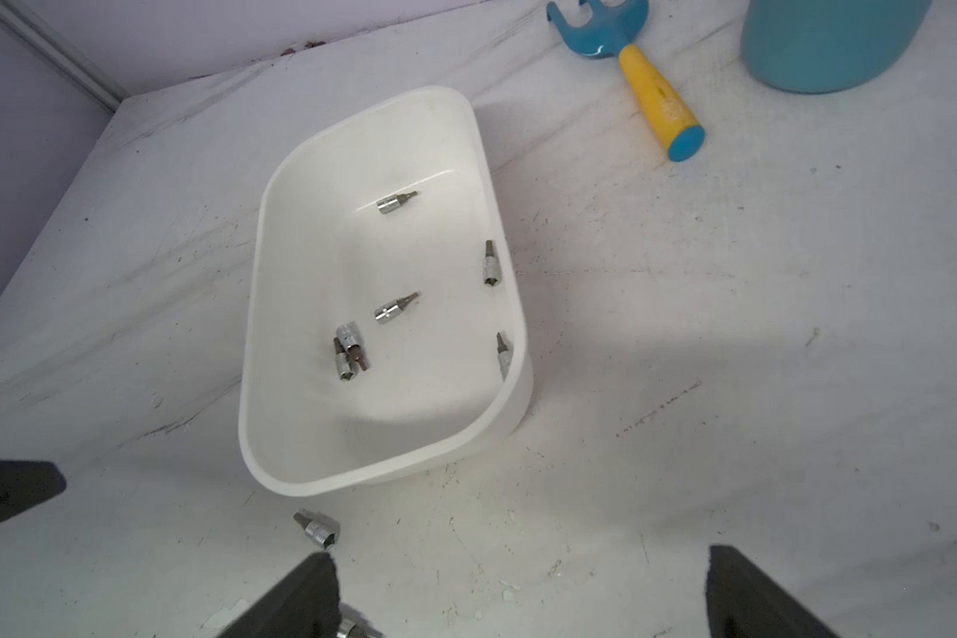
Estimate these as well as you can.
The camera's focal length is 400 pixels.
- Please give the horizontal and the vertical move that line up the jaws with the yellow handle at pixel (679, 130). (in mm)
- 103 mm right / 89 mm up
- What is the forward (approach-axis) distance from the jaw tips to the plain white plastic storage box at pixel (326, 434) (mm)?
- About 144 mm
- Looking at the image, how far left or right of the fingertips is the plain white plastic storage box at pixel (326, 434) (mm)?
- 127 mm left
- Report the distance the yellow handle at pixel (679, 130) lies ahead of the fingertips along the gripper's heading. (in mm)
- About 227 mm
